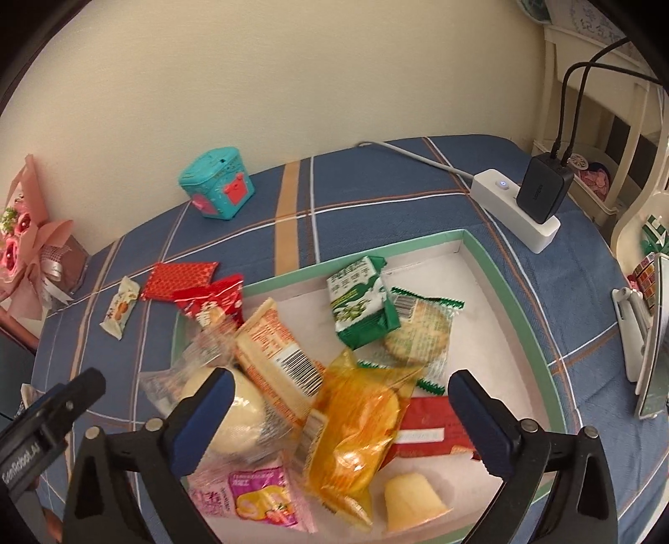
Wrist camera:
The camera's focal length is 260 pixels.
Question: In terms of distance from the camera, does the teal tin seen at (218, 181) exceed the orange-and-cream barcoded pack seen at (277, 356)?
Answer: yes

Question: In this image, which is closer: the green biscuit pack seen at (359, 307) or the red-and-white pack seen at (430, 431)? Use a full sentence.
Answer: Measured from the camera, the closer of the green biscuit pack seen at (359, 307) and the red-and-white pack seen at (430, 431) is the red-and-white pack.

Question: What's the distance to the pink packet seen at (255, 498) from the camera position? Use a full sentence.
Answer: The z-distance from the camera to the pink packet seen at (255, 498) is 12.1 cm.

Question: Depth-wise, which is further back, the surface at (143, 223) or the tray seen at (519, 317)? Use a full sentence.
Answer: Between the surface at (143, 223) and the tray seen at (519, 317), the greater distance from the camera belongs to the surface at (143, 223).

